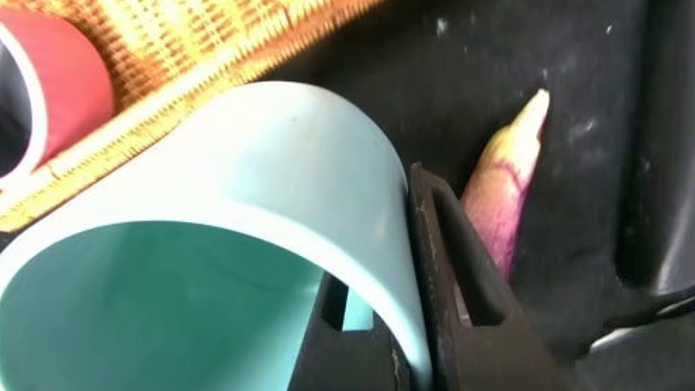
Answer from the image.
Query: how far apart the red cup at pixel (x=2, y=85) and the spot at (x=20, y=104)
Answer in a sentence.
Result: The distance of the red cup at pixel (x=2, y=85) from the spot at (x=20, y=104) is about 1.4 cm.
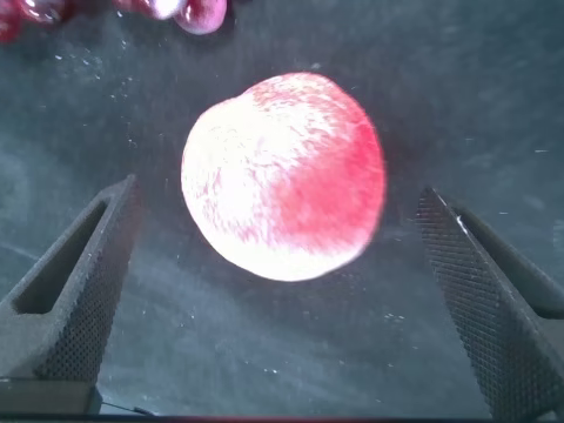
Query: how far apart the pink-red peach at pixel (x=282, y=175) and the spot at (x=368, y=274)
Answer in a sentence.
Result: The distance of the pink-red peach at pixel (x=282, y=175) from the spot at (x=368, y=274) is about 11.9 cm.
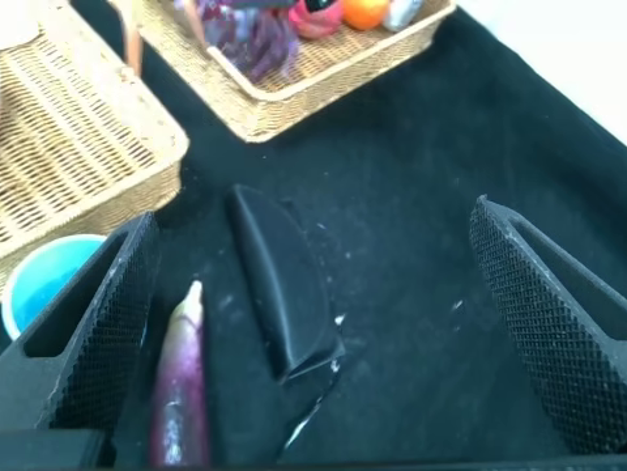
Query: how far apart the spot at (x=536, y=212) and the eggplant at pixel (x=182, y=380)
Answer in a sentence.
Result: The distance of the spot at (x=536, y=212) from the eggplant at pixel (x=182, y=380) is about 48.3 cm.
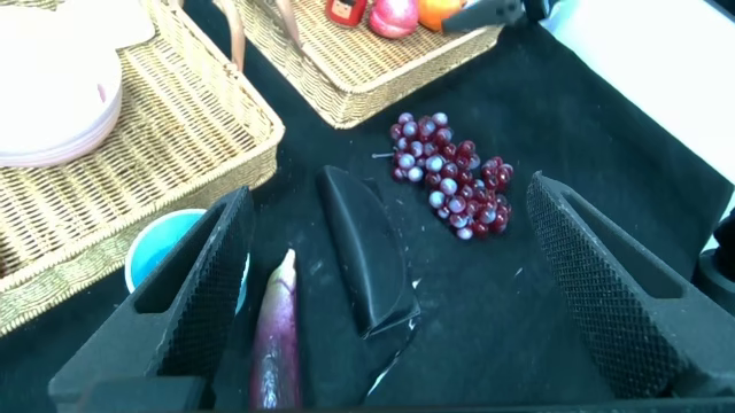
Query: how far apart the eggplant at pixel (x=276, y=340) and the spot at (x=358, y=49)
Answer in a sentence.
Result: The distance of the eggplant at pixel (x=276, y=340) from the spot at (x=358, y=49) is about 41.8 cm.
